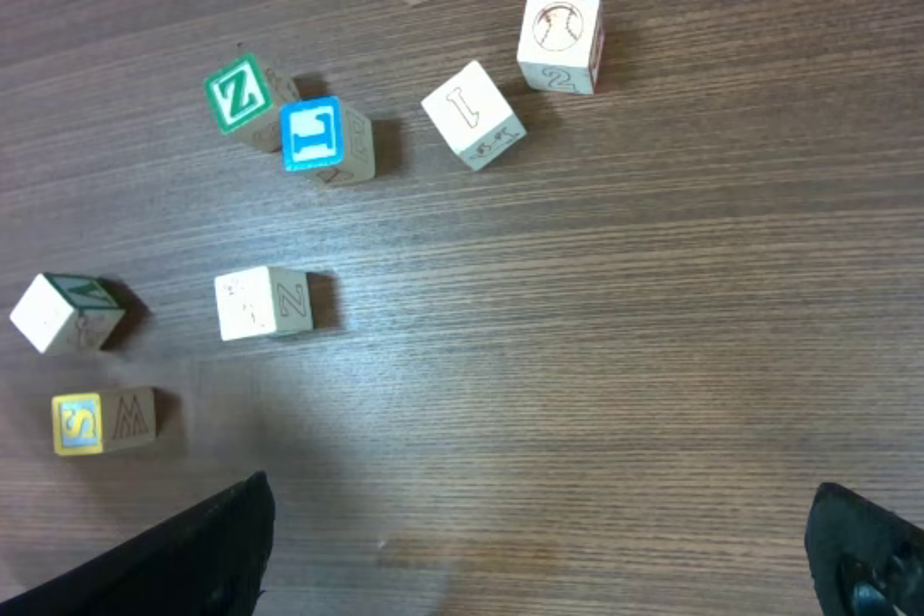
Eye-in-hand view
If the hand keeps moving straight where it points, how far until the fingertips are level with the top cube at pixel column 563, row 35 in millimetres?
Around 179 mm to go.
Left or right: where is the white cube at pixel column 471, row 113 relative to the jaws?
Left, as far as I can tell.
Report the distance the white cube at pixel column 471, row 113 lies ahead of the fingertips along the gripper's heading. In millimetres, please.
Looks like 172 mm.
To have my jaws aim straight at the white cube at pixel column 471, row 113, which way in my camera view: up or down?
It's up.
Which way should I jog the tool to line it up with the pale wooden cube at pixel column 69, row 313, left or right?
Left for the pale wooden cube at pixel column 69, row 313.
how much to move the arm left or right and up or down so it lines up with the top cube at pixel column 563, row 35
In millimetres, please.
Roughly 8 mm to the right and 79 mm up.
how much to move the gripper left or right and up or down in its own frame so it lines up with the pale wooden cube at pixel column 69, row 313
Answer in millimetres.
In the gripper frame, pointing the fingers straight at the pale wooden cube at pixel column 69, row 313 calls for a shift of 235 mm to the left and 45 mm down.
